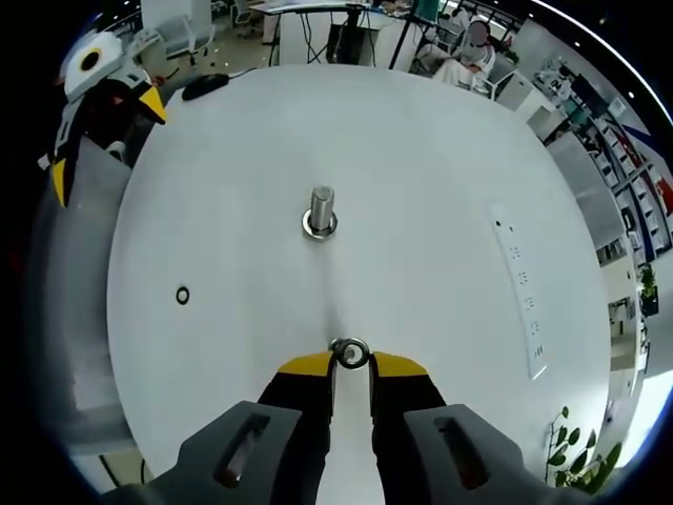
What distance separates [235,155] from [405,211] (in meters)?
0.237

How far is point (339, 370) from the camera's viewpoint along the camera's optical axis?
189mm

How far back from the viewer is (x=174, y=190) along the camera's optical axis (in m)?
0.222

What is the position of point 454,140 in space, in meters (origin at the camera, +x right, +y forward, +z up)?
(0.205, 0.339, 0.216)

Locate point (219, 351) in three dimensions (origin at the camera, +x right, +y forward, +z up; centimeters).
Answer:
(-12.0, 17.6, -9.2)

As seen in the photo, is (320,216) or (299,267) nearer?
(320,216)

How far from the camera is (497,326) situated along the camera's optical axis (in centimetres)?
22.7

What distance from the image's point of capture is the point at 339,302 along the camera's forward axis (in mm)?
211

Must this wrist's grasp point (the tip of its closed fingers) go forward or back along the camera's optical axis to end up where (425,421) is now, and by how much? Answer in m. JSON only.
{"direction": "back", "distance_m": 0.075}

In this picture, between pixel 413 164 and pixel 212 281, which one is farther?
pixel 413 164

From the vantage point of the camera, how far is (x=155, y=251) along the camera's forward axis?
0.194 meters

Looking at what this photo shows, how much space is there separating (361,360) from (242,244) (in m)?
0.166

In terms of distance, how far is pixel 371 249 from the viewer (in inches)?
9.24

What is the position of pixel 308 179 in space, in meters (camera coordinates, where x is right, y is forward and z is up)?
(-0.043, 0.254, 0.092)

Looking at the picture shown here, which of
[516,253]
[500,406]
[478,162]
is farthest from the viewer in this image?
[478,162]

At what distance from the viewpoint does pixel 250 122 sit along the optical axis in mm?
279

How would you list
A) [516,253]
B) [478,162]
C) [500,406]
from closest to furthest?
[500,406], [516,253], [478,162]

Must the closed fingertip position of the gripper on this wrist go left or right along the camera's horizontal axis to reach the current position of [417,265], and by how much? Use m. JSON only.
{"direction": "right", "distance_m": 0.077}

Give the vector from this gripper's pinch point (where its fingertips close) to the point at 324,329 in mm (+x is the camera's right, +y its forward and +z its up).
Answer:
(-23, 74, -7)

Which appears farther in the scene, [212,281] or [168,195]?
[168,195]

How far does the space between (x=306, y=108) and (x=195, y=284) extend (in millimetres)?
308

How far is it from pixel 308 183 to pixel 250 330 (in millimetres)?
175

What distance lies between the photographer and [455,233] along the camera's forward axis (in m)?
0.262

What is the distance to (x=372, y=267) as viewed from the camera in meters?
0.228

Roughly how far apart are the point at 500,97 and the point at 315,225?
100.57 inches

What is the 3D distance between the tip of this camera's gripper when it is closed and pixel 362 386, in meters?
0.087

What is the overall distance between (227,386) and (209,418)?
4.8 cm
